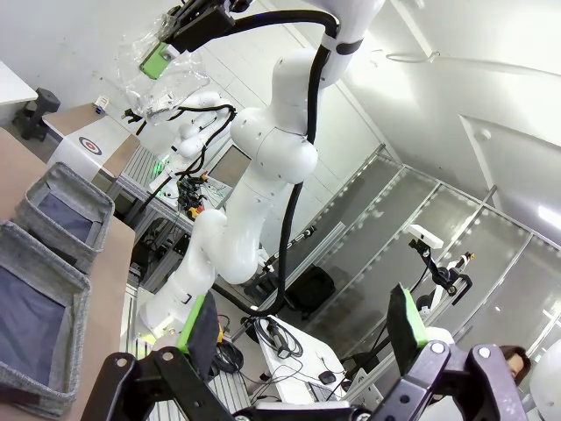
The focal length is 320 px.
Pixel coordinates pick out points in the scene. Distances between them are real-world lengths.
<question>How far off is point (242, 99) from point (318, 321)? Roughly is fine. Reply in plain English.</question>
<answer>They're about 8 ft apart.</answer>
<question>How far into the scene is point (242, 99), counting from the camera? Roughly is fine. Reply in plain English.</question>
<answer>Roughly 11 ft.</answer>
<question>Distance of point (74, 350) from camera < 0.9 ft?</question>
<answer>no</answer>
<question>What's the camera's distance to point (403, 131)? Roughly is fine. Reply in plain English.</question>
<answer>Point (403, 131) sits about 11 ft away.</answer>
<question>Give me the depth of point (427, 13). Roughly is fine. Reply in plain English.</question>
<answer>About 5 ft from the camera.</answer>
